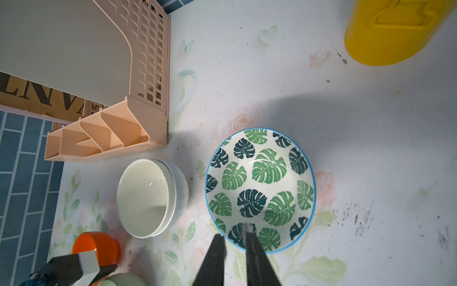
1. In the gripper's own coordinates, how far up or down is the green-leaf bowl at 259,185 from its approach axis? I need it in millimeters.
down: 56 millimeters
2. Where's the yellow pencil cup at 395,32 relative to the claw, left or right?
right
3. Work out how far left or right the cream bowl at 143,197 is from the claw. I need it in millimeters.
left: 164 millimeters
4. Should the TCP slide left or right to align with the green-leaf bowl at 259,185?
right
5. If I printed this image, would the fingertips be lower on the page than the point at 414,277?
no
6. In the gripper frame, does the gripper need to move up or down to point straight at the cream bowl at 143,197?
down
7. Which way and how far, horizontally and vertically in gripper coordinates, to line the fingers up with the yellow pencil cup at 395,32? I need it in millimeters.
right: 172 millimeters; up: 114 millimeters
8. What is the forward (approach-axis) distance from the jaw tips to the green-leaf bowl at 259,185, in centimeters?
about 11.5 centimeters
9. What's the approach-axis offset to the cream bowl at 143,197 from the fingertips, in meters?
about 0.163 meters
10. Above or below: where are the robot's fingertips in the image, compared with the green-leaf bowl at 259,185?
below
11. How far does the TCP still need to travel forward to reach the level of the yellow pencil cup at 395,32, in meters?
about 0.140 meters
